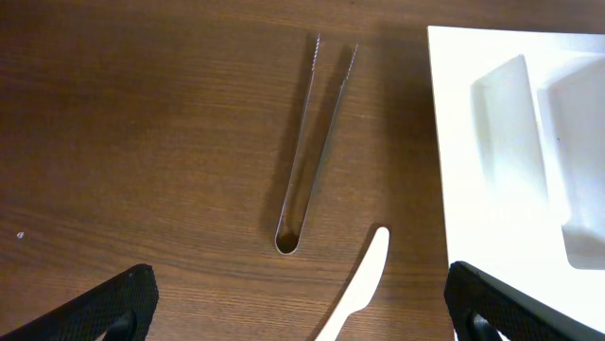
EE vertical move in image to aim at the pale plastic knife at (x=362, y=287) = down
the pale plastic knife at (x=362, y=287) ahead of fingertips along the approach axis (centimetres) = 13
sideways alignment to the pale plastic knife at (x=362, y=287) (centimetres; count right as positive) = 5
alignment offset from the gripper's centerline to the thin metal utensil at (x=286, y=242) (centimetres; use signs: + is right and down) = (-2, 11)
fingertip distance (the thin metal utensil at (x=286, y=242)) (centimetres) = 19
